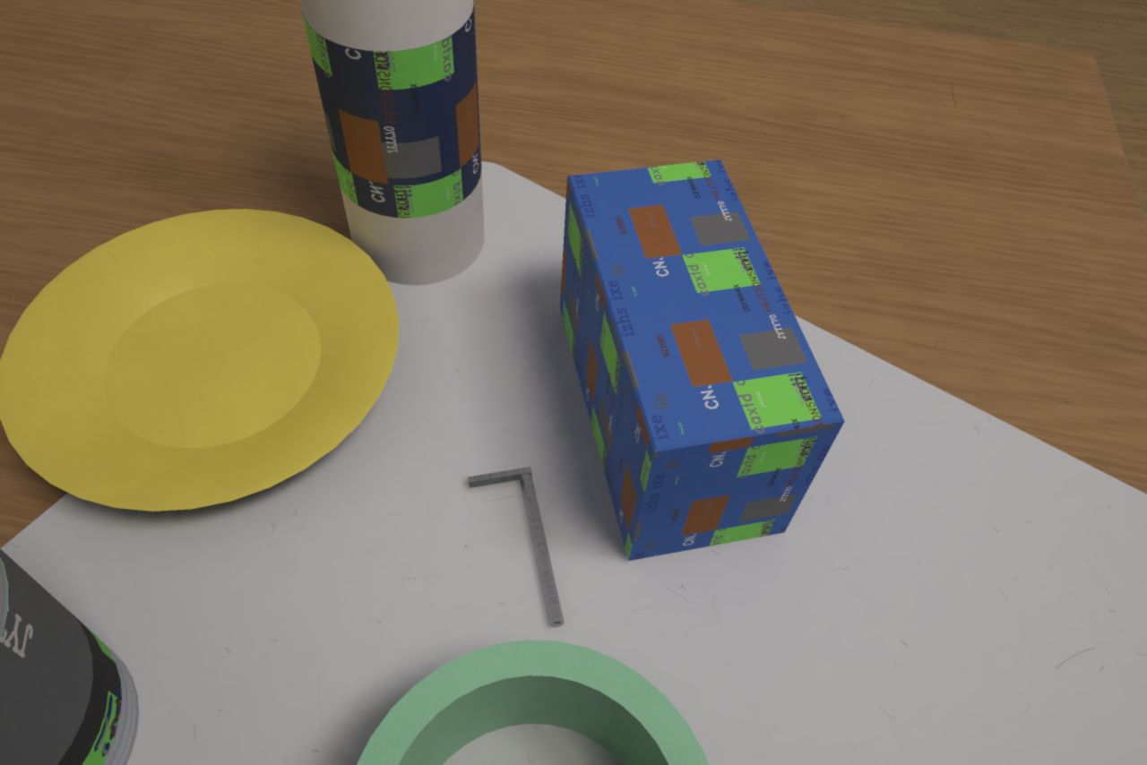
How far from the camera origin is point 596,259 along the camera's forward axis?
0.294 metres

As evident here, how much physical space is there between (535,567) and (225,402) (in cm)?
13.8

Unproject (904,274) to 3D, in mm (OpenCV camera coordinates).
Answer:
(154, -50, 405)

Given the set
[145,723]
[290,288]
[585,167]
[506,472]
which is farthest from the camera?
[585,167]

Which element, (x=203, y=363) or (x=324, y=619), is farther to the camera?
(x=203, y=363)

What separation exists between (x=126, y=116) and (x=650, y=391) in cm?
34.0

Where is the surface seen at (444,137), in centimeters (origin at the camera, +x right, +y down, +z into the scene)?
(-4.9, -9.2, 32.7)

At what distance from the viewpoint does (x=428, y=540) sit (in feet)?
1.024

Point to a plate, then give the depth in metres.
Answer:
[197, 359], 0.349 metres

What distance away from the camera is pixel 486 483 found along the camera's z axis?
1.062ft

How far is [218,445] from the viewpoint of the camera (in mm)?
326

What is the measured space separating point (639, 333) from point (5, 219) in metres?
0.311

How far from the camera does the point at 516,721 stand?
273mm

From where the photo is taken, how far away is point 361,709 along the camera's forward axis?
27.7 cm

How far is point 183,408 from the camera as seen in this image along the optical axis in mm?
335

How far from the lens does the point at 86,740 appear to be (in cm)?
23.9

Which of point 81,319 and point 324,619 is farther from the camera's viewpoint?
point 81,319

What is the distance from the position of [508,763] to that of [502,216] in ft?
0.799
